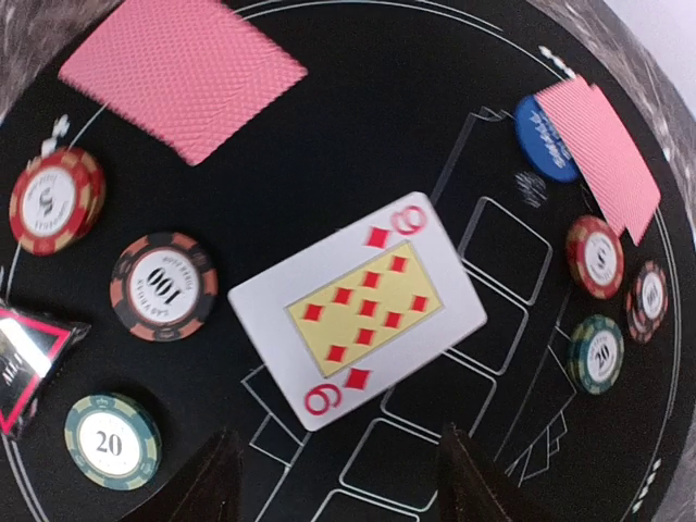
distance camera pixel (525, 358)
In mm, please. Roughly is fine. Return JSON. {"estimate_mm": 154}
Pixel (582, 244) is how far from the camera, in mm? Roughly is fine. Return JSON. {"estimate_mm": 155}
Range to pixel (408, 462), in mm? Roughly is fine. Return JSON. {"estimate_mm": 139}
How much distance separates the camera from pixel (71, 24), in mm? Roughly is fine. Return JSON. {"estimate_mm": 133}
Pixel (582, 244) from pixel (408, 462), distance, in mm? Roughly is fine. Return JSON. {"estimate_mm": 130}
